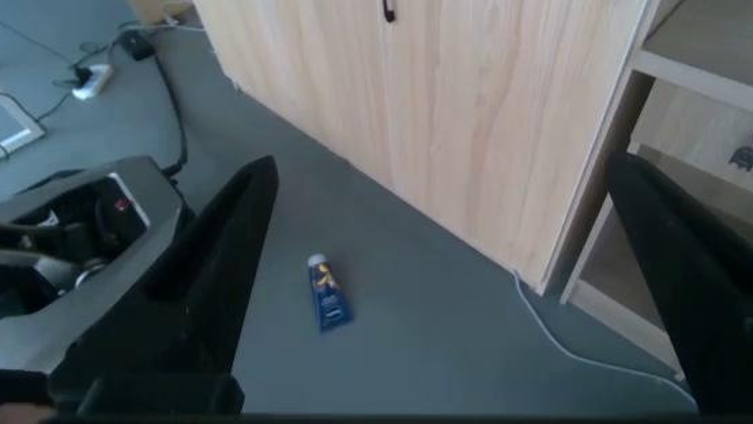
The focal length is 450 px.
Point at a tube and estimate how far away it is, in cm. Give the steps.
Position in the image: (330, 295)
Opposite edges: (313, 255), (337, 326)
Size in the image = √((337 − 313)² + (326 − 255)²) = 75 px
Actual size ≈ 18.3 cm
Distance = focal length × actual size / size in the image = 450 × 18.3 / 75 = 109.8 cm
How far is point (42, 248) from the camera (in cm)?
95.4
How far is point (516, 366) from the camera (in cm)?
100.7
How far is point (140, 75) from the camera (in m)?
1.59
